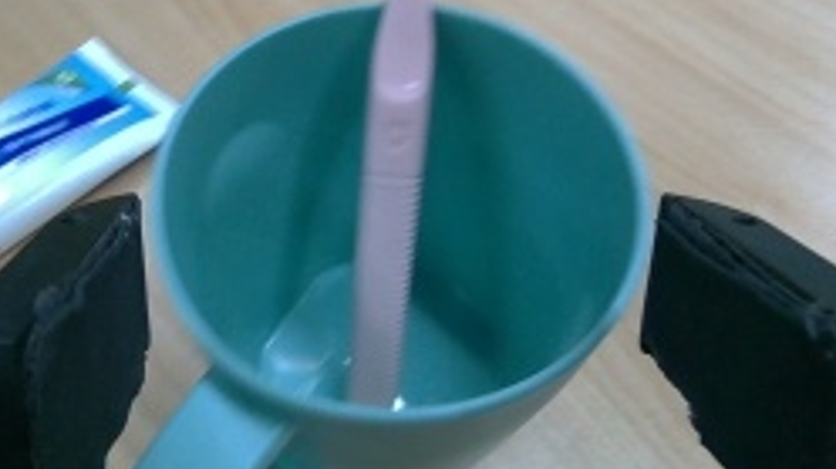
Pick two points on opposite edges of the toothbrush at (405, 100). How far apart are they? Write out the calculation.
Actual span ≈ 1.2 cm
Edge pixels: (370, 97), (430, 103)
Span in the image = √((430 − 370)² + (103 − 97)²) = 60 px
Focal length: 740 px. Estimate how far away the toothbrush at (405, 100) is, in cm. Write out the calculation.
Distance from the camera = focal length × actual span / span in the image = 740 × 1.2 / 60 = 14.8 cm
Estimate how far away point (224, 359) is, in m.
0.112
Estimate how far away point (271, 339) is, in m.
0.211
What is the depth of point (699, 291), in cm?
8.7
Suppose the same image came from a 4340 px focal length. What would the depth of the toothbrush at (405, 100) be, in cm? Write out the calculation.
Distance from the camera = focal length × actual span / span in the image = 4340 × 1.2 / 60 = 86.8 cm
